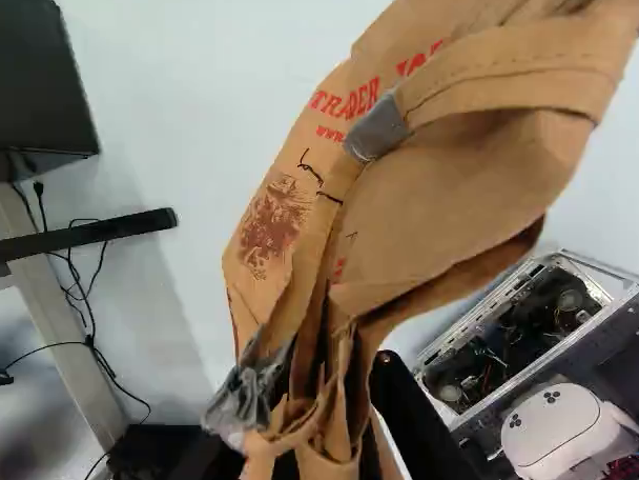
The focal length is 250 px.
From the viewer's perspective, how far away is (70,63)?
2.516 ft

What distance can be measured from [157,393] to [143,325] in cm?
32.6

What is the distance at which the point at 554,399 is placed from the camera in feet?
1.204

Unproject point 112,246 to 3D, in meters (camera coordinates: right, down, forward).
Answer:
(-0.743, 0.025, 0.909)

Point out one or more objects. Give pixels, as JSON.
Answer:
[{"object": "bag", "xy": [462, 214]}]

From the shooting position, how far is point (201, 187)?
0.800m

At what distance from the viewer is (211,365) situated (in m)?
0.959

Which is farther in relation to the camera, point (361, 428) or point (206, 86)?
point (206, 86)

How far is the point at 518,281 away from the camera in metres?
0.632

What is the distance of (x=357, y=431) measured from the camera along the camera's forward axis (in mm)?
89

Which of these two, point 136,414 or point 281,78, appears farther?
point 136,414

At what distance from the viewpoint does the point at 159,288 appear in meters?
0.917

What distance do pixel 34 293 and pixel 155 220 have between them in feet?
1.908

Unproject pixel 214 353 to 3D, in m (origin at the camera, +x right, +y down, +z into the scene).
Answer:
(-0.397, 0.428, 0.941)

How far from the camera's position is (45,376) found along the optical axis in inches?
37.12

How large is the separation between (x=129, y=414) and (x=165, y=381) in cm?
31.2

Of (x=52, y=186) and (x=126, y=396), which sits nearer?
(x=52, y=186)

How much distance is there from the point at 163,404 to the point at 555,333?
1.413 meters
